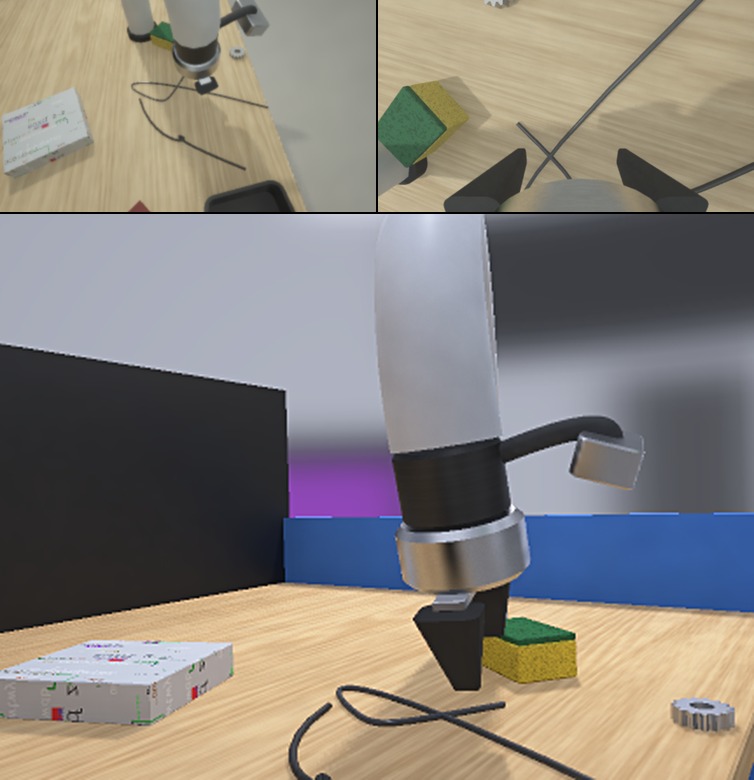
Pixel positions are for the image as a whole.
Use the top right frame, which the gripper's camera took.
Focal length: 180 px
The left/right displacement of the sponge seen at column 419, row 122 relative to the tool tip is 16.1 centimetres to the left.
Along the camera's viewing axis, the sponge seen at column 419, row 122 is 18.8 centimetres out.
